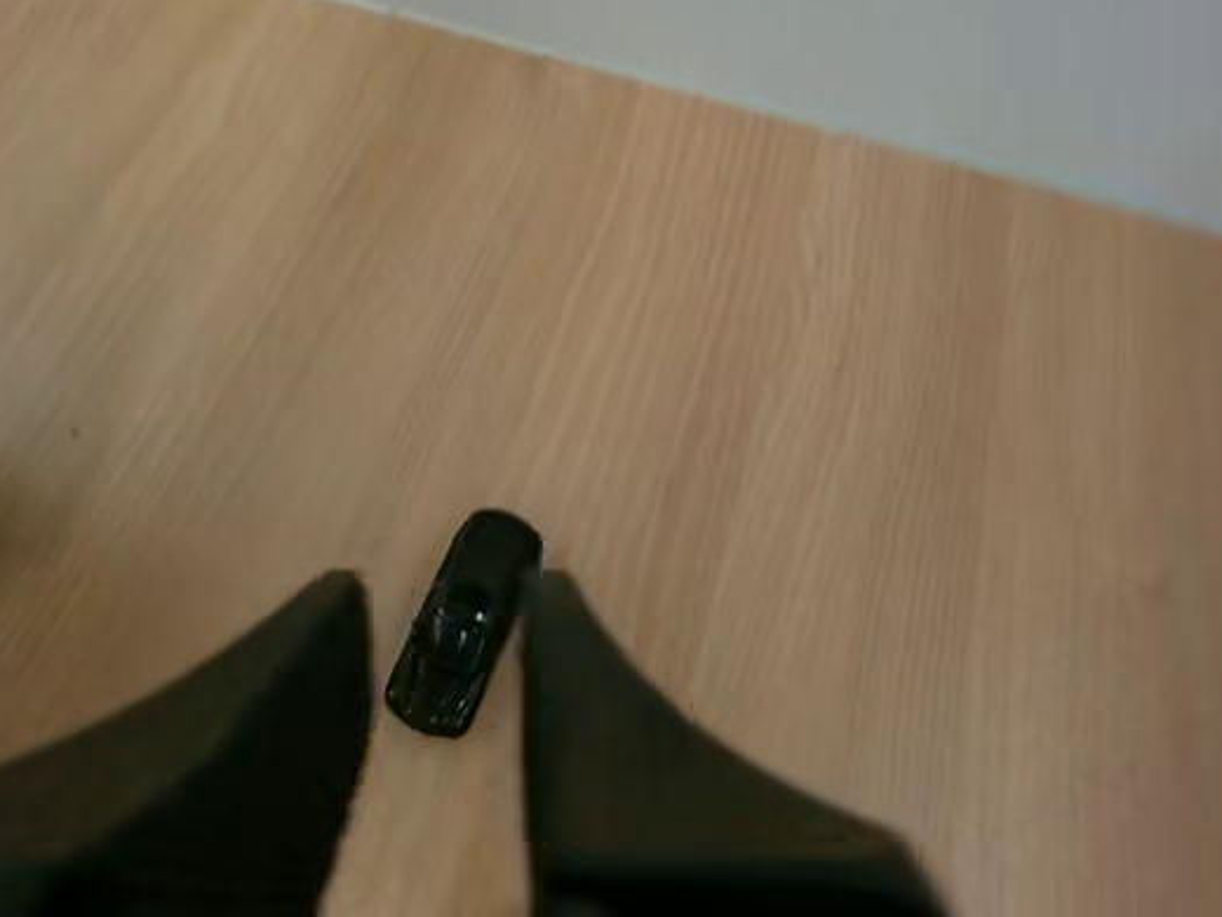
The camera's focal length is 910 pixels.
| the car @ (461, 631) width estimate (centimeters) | 2.7 |
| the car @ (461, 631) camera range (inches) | 10.5 |
